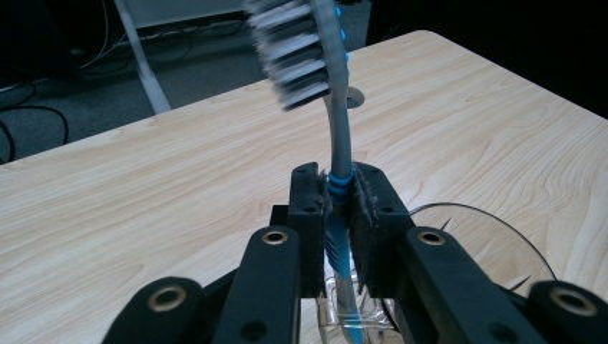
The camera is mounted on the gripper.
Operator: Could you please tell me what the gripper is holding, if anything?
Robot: The gripper is holding a blue and grey toothbrush by its handle.
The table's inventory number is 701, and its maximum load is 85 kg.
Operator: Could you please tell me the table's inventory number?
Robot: The table's inventory number is 701.
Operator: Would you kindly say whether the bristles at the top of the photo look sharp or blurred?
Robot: The bristles look somewhat blurred.
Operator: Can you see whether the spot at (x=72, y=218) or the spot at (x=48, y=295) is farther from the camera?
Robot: The spot at (x=72, y=218).
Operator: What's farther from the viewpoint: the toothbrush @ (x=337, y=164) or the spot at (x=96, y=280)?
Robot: The spot at (x=96, y=280).
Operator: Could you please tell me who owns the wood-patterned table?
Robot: I'm sorry, but the photo can't show who owns the table, so I can't tell.
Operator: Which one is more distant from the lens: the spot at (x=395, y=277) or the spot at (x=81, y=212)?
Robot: The spot at (x=81, y=212).
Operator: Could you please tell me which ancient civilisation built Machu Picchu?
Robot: Machu Picchu was built by the Inca civilisation.
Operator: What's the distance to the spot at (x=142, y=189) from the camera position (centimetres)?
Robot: 28.4 cm.
